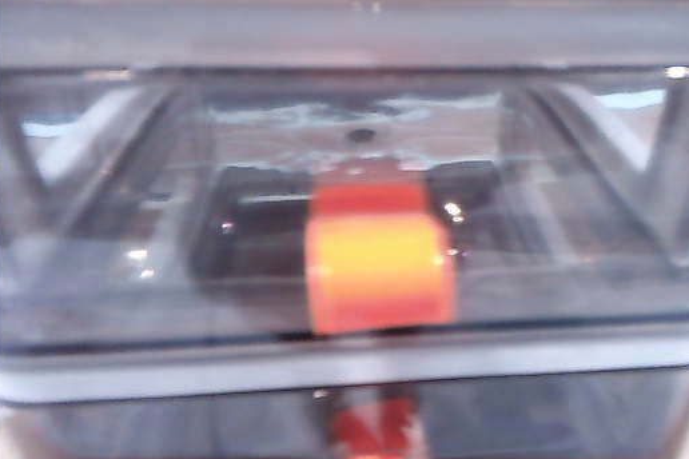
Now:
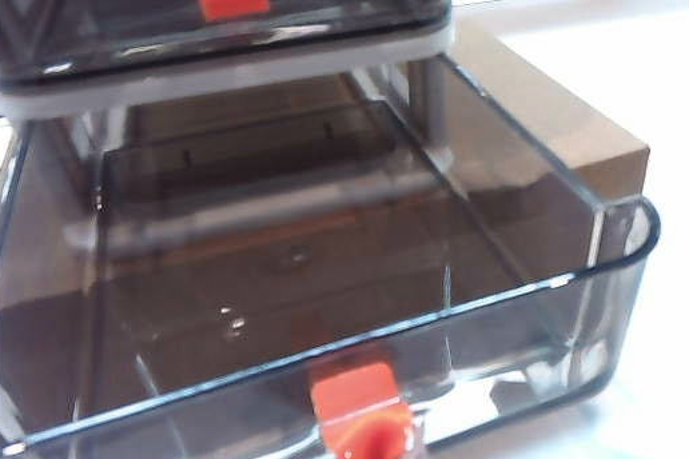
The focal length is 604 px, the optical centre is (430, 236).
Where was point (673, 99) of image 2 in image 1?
out of view
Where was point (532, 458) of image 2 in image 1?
out of view
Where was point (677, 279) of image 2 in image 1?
out of view
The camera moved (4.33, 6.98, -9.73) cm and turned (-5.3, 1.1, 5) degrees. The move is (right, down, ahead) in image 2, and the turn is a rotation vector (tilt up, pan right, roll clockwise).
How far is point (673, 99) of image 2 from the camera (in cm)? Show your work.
Same point in image 1: out of view, so can't triangulate
Depth ~ 49.7 cm
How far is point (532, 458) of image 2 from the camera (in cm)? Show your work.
Same point in image 1: out of view, so can't triangulate
Depth ~ 23.4 cm
